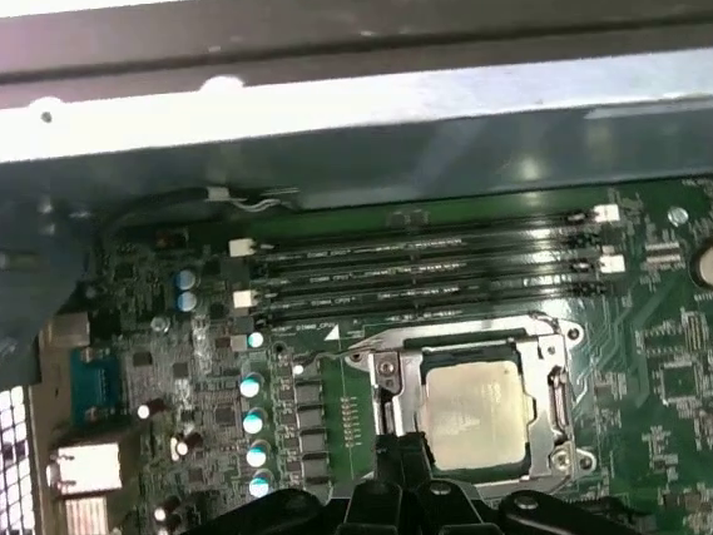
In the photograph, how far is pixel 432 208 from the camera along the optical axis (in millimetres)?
212

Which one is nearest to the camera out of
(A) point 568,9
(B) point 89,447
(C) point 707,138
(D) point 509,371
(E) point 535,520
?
(A) point 568,9

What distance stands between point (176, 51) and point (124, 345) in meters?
0.18

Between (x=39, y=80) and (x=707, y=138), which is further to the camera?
(x=707, y=138)

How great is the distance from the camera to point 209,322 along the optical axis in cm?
21.4

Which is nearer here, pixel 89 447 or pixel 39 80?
pixel 39 80

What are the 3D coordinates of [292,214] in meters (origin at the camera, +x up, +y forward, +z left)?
(0.022, 0.211, 0.027)

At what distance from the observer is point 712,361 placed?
0.21 m

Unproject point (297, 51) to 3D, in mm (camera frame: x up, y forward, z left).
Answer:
(28, 64, 8)

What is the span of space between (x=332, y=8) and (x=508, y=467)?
0.20 metres

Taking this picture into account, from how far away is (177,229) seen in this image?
0.700ft

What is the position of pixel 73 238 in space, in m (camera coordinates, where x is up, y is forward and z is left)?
(0.009, 0.163, 0.093)

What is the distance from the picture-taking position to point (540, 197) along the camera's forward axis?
212 millimetres

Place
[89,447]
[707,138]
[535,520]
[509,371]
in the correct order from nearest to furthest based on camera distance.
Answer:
[535,520] → [707,138] → [89,447] → [509,371]

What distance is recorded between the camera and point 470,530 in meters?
0.09

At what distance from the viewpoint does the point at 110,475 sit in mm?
184

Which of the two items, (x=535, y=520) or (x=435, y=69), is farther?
(x=535, y=520)

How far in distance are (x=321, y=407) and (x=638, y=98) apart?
0.17m

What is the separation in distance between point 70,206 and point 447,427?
16.0cm

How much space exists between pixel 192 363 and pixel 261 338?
0.03 meters

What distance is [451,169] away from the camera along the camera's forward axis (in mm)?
160

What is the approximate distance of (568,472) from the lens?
207 mm

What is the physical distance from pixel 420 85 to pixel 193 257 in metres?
0.17
